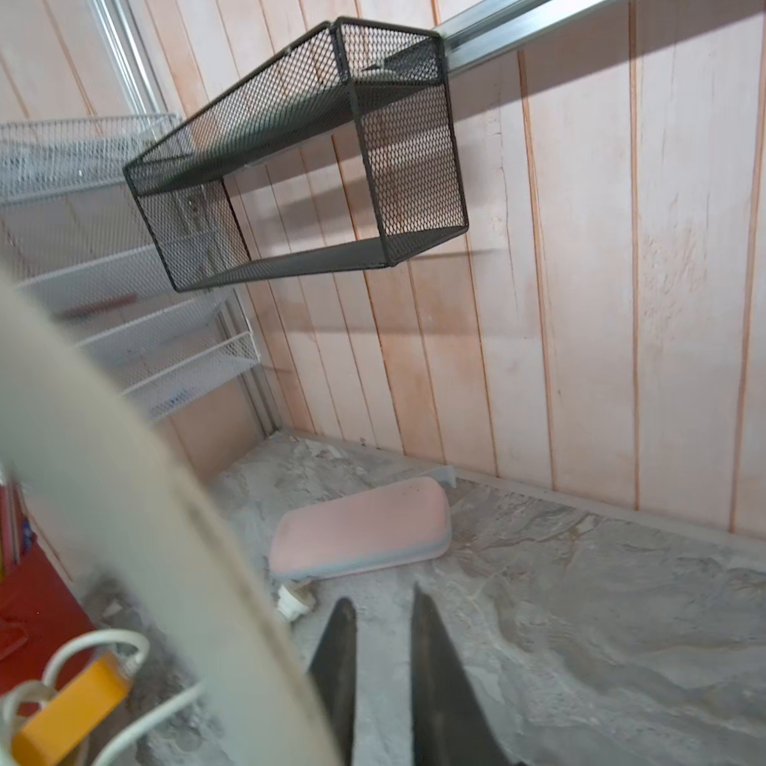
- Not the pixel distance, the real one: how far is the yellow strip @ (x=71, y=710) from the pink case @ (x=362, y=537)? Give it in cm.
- The estimated distance from the pink case @ (x=362, y=537) to the yellow strip @ (x=71, y=710) is 22.6 centimetres.
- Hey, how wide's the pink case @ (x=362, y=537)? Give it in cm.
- Side to side, the width of the pink case @ (x=362, y=537) is about 6.9 centimetres.
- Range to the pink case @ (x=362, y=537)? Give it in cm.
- In this image, the depth of the pink case @ (x=362, y=537) is roughly 39.0 centimetres.
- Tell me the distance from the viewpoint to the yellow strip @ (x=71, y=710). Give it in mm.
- Relative to the camera, the yellow strip @ (x=71, y=710) sits at a depth of 284 millimetres.
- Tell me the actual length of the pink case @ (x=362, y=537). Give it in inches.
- At its longest, the pink case @ (x=362, y=537) measures roughly 6.7 inches.
